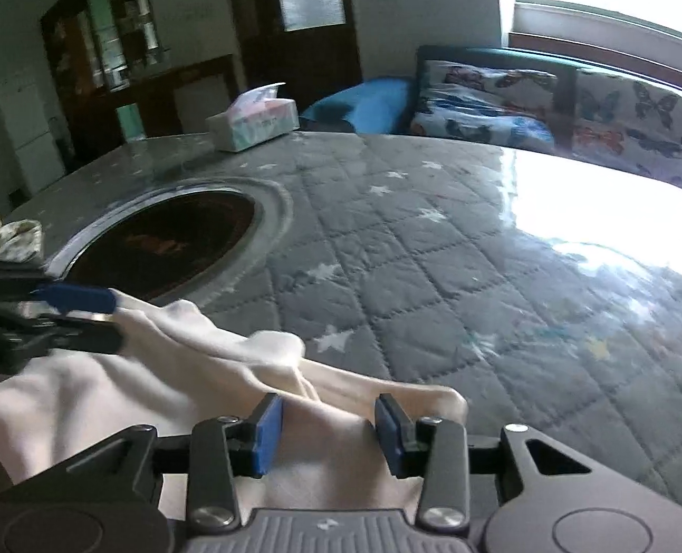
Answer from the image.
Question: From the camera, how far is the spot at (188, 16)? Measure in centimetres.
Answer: That's 221.8 centimetres.

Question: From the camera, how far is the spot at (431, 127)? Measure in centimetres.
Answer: That's 149.3 centimetres.

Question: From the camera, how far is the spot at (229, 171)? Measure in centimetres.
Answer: That's 50.6 centimetres.

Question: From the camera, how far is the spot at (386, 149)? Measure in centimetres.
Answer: That's 49.4 centimetres.

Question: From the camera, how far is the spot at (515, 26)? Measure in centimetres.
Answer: That's 186.0 centimetres.

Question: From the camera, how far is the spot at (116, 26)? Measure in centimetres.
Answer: That's 261.7 centimetres.

